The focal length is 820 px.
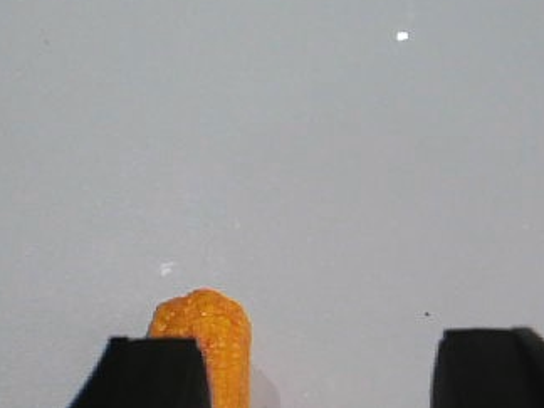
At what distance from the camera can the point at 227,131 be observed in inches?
19.82

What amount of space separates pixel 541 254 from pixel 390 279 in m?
0.08

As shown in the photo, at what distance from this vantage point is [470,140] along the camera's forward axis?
477 millimetres

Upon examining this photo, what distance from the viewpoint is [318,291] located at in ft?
1.37

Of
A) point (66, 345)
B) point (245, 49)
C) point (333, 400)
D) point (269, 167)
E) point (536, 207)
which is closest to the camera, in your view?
point (333, 400)

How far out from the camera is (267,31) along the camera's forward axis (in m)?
0.57

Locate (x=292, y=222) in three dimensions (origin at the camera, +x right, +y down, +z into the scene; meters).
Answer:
(0.011, 0.010, 0.449)

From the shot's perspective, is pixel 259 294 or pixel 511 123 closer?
pixel 259 294

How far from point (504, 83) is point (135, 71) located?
0.788 ft

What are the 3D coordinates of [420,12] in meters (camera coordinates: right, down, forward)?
(0.103, -0.133, 0.566)

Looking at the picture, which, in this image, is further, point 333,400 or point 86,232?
point 86,232

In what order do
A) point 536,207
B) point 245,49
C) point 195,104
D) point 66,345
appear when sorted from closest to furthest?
point 66,345 < point 536,207 < point 195,104 < point 245,49

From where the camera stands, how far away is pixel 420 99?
50.5 cm

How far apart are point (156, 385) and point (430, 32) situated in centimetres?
48.4

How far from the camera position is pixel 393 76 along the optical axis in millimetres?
522

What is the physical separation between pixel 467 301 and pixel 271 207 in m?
0.12

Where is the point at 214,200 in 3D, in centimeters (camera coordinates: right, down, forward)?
(-3.3, -0.2, 46.6)

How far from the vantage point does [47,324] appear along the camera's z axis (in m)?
0.42

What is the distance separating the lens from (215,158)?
0.49 meters

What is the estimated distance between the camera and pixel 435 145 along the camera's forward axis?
0.48m

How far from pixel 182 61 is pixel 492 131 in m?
0.21

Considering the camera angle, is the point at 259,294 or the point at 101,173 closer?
the point at 259,294

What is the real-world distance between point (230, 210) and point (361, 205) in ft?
0.24
